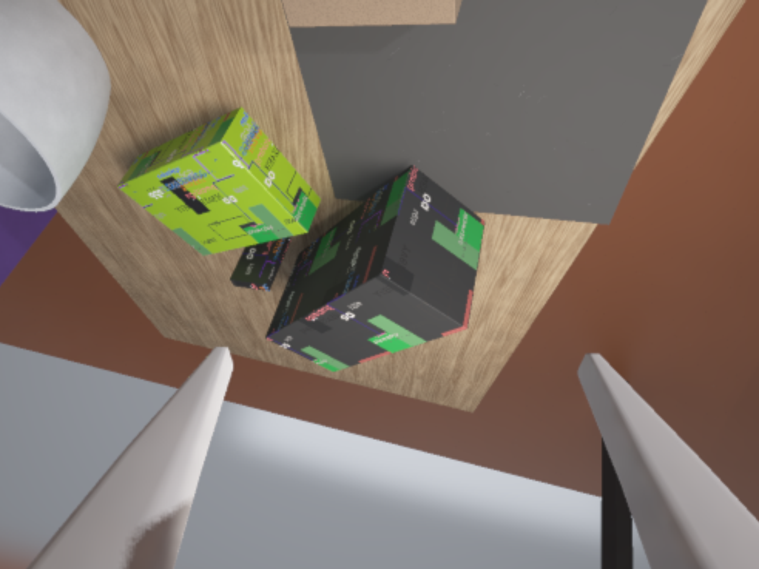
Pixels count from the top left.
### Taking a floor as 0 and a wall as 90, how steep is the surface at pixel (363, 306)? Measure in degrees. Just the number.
0

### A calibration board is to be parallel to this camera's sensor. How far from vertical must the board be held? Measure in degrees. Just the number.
31

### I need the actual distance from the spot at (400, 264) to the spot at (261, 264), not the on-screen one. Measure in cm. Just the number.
23.7

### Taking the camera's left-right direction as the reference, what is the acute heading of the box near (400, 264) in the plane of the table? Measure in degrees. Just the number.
53

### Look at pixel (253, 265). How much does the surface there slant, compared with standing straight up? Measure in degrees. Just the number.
0

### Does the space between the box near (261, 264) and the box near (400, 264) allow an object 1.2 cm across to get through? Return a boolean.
True

